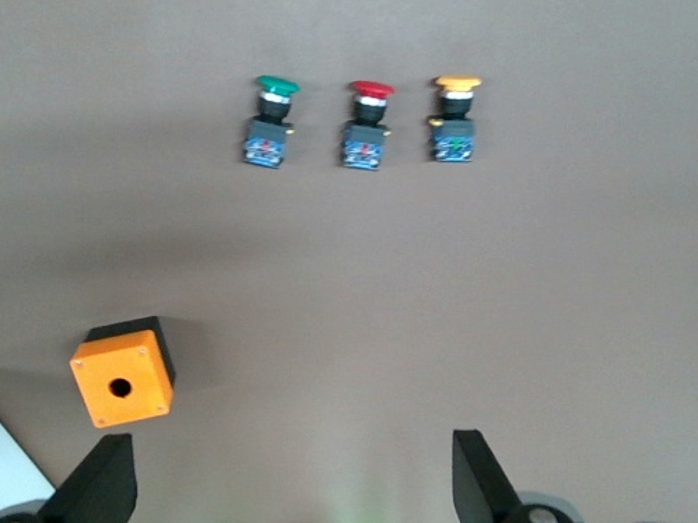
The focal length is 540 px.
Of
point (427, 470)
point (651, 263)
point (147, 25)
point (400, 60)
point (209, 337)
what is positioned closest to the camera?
point (147, 25)

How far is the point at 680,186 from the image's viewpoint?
1.922ft

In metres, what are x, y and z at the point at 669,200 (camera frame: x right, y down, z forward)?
(0.345, -0.066, 0.590)

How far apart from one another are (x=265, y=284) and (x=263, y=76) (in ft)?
0.68

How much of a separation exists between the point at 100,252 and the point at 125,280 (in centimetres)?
3.7

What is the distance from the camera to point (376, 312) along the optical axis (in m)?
0.59

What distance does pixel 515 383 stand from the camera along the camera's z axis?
0.65 m

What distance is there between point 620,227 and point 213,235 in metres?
0.43

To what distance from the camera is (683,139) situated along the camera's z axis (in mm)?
565

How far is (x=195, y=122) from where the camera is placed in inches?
19.16

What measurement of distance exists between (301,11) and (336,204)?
180 mm

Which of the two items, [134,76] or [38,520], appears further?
[134,76]

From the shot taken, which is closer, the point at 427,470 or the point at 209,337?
the point at 209,337

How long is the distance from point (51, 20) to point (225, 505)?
550 millimetres

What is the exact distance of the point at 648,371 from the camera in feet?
2.20

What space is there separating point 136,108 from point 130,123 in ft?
0.05

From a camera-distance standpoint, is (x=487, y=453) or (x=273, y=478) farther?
(x=273, y=478)

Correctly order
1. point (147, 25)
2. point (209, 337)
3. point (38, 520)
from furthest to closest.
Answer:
point (209, 337) → point (147, 25) → point (38, 520)

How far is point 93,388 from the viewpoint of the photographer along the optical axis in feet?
1.64

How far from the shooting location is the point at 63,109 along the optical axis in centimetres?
46.5

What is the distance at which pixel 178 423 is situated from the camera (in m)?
0.60

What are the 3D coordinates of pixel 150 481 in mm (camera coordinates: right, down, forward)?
(-230, 254, 622)

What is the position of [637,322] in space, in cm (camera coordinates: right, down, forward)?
(33.6, 7.1, 64.2)
